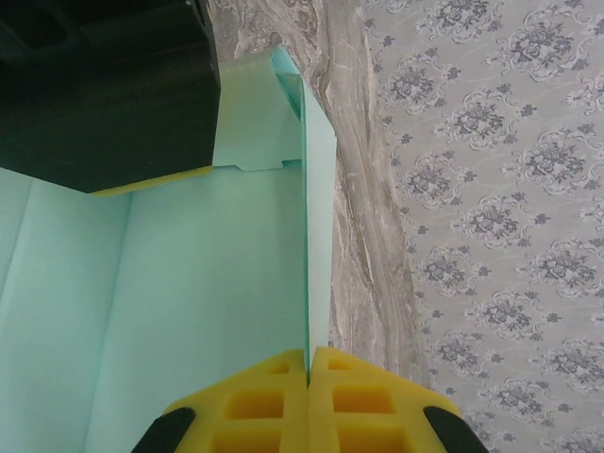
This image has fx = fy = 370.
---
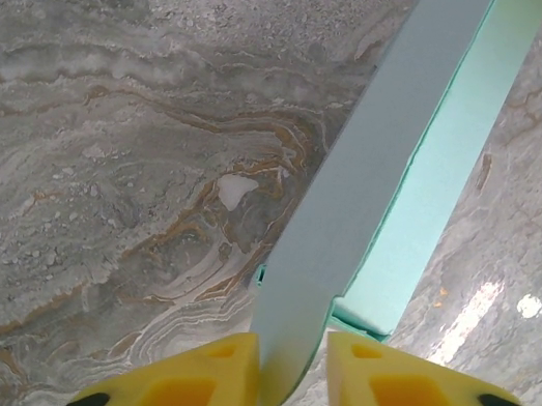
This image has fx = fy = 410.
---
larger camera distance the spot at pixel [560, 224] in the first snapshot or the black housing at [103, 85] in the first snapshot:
spot at pixel [560, 224] in the first snapshot
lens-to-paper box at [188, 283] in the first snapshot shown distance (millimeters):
146
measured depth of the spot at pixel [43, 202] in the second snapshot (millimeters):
209
